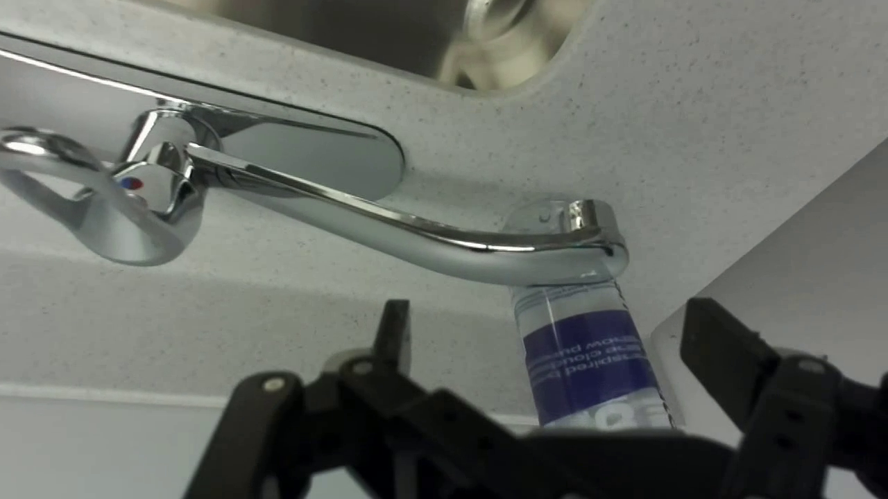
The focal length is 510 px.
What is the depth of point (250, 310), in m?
0.39
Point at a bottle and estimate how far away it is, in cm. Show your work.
Position in the image: (590, 373)
Endpoints: (528, 373), (642, 345)
Apparent span = sqrt((642 - 528)**2 + (373 - 345)**2) = 117 px
Actual span ~ 7.4 cm
Depth = focal length * actual span / apparent span = 510 * 7.4 / 117 = 32.3 cm
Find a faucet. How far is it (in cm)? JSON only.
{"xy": [134, 212], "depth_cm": 19.5}
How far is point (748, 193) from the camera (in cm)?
38.3
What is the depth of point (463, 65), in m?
0.29
